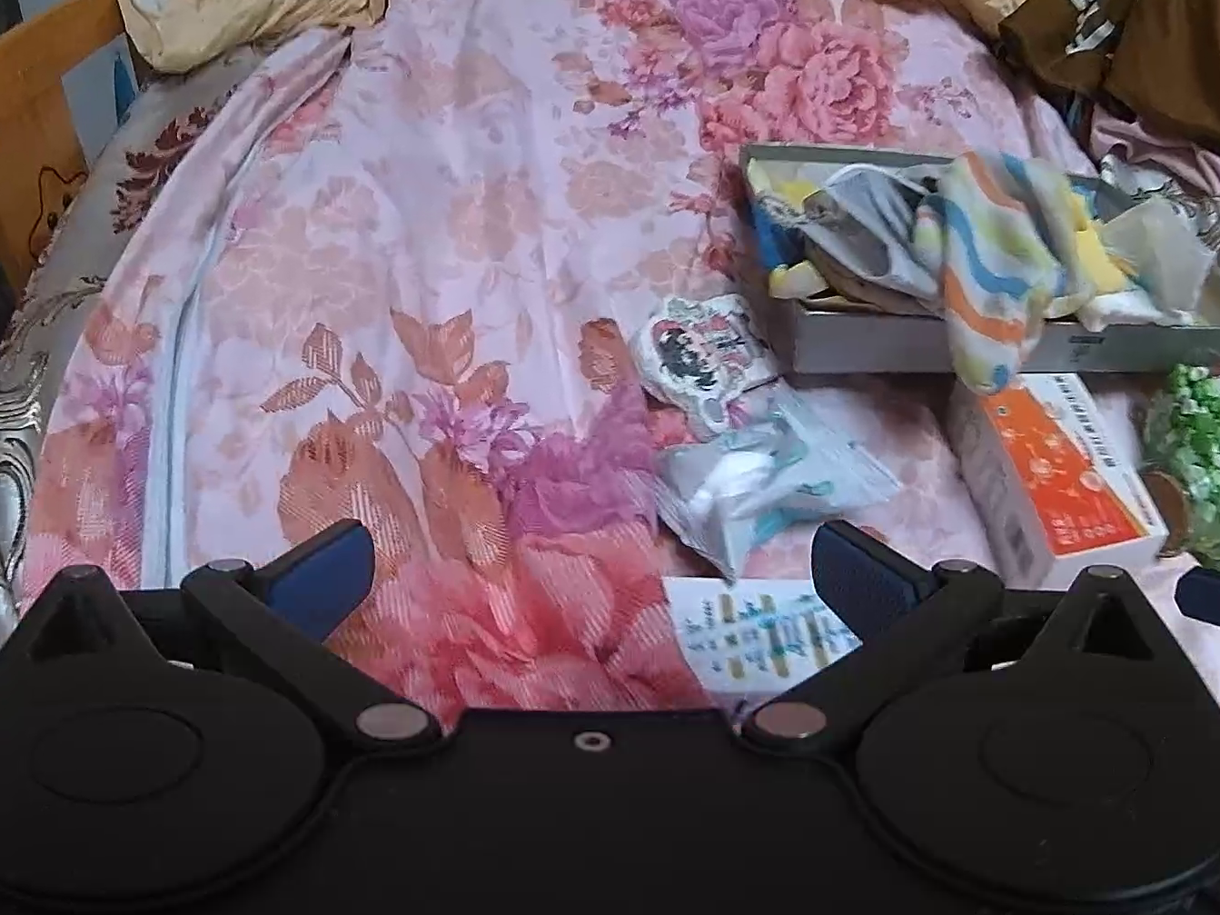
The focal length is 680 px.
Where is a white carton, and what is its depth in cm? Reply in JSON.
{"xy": [768, 637], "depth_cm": 21.6}
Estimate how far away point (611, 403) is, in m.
0.29
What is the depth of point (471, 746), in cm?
5.7
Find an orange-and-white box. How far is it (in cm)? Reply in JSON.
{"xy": [1058, 473], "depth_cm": 26.4}
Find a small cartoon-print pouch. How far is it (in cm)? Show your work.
Pixel: (704, 355)
Endpoints: (658, 310), (745, 392)
Span in pixels = sqrt((745 - 658)^2 + (392 - 310)^2) = 120 px
True span ≈ 5.9 cm
Depth = focal length * true span / span in pixels = 680 * 5.9 / 120 = 33.4 cm
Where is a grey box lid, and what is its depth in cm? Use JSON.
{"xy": [904, 346], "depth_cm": 31.0}
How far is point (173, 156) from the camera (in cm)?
40.0
